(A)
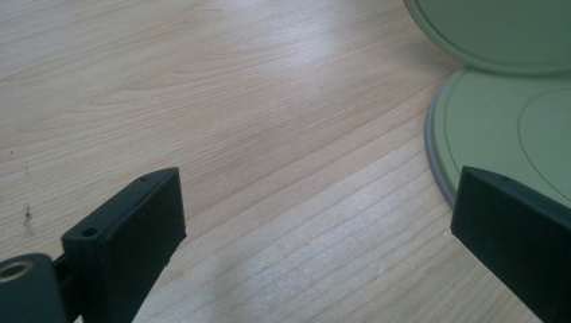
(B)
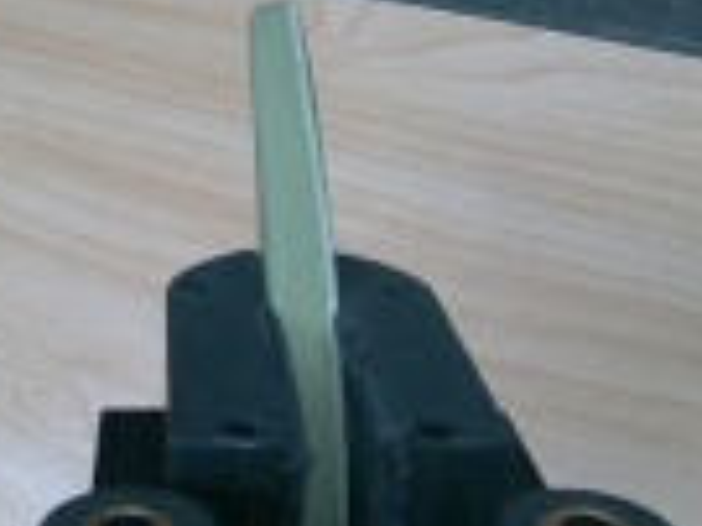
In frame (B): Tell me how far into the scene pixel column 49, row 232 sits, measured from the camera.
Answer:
About 37.2 cm.
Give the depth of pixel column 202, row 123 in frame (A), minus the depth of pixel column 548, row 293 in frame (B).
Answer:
-15.6 cm.
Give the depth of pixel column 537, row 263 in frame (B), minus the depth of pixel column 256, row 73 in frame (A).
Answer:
14.1 cm.
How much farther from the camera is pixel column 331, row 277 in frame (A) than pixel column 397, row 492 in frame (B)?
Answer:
4.3 cm.
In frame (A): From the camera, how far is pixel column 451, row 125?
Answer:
About 14.7 cm.
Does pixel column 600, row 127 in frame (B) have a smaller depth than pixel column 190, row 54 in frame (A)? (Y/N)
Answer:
N.
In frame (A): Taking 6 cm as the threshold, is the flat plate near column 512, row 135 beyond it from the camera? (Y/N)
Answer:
Y.
